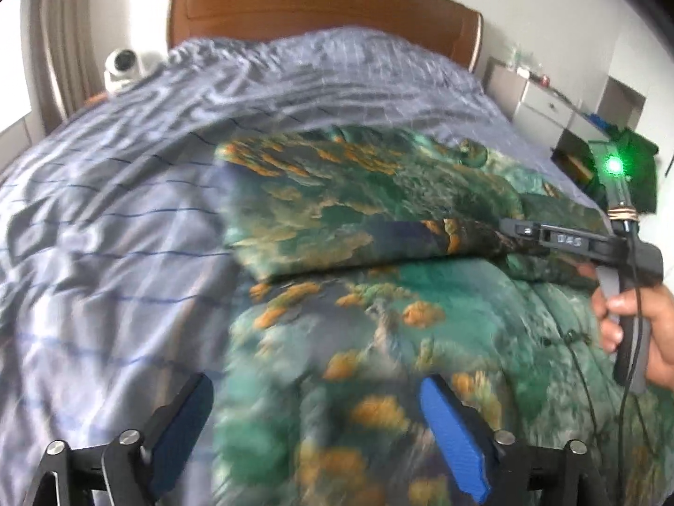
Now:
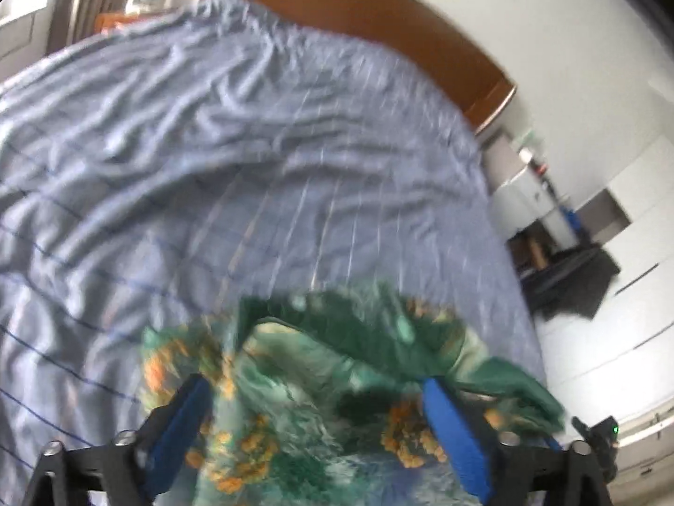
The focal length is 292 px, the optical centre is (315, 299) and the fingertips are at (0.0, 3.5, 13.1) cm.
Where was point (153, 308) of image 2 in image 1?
[168, 223]
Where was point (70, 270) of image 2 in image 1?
[90, 224]
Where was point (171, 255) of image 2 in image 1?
[183, 186]
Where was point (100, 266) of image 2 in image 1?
[116, 211]
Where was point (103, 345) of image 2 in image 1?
[118, 265]
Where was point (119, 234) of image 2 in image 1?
[133, 189]
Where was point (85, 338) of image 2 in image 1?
[101, 267]
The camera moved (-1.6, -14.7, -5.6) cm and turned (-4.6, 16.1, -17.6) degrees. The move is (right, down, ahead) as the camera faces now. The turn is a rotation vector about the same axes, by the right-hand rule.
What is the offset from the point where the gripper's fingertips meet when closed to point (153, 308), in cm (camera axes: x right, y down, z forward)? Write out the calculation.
Match in image 1: (168, 223)
Lens distortion: too large to triangulate
Estimated depth ~ 24.7 cm
Right of the camera ~ -15.5 cm
Down from the camera ~ 0.8 cm
From the fingertips = (right, down, depth) - fingertips = (-15.5, 0.8, 24.7) - (0.0, 3.5, 13.1) = (-15.5, -2.7, 11.6) cm
Between the fingers? no
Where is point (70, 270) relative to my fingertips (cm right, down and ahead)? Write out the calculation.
Match in image 1: (90, 224)
Lens distortion: too large to triangulate
Estimated depth ~ 21.1 cm
Right of the camera ~ -24.4 cm
Down from the camera ~ -3.0 cm
From the fingertips = (right, down, depth) - fingertips = (-24.4, -3.0, 21.1) - (0.0, 3.5, 13.1) = (-24.4, -6.5, 8.0) cm
Between the fingers? no
